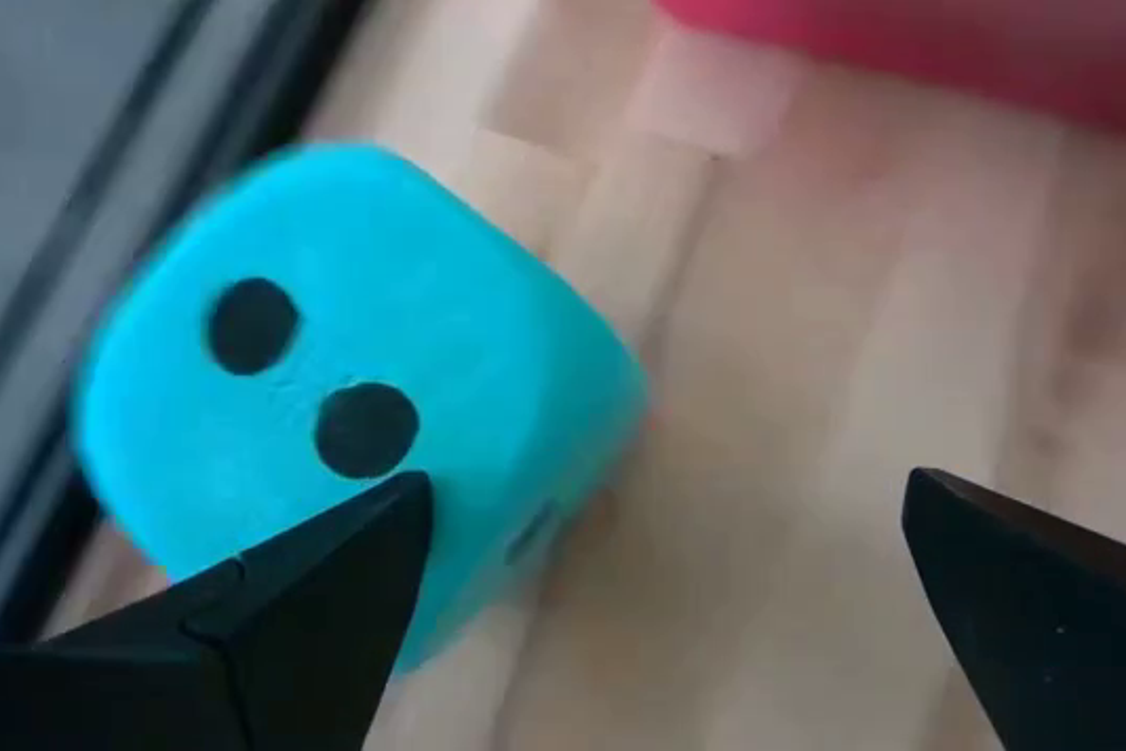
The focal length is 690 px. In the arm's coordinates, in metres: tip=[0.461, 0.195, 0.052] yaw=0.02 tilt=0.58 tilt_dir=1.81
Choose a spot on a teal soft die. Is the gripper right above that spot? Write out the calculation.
Teal soft die: at (344, 342)
Where the gripper would land: (689, 508)
Error right in the picture ~ -0.051 m
Error up in the picture ~ 0.024 m
Picture right, in the arm's axes = (cos(yaw), sin(yaw)) = (cos(0.02), sin(0.02)) = (1.000, 0.020)
Picture up, in the arm's axes = (-sin(yaw), cos(yaw)) = (-0.020, 1.000)
Move = error right * picture right + error up * picture up = -0.051 * (1.000, 0.020) + 0.024 * (-0.020, 1.000) = (-0.051, 0.023) m
Target = tip + move = (0.461, 0.195) + (-0.051, 0.023) = (0.410, 0.218) m
Length of the move = sqrt((-0.051)**2 + 0.023**2) = 0.056 m
Lined up (within 0.02 m)? 0.056 >= 0.02, so no
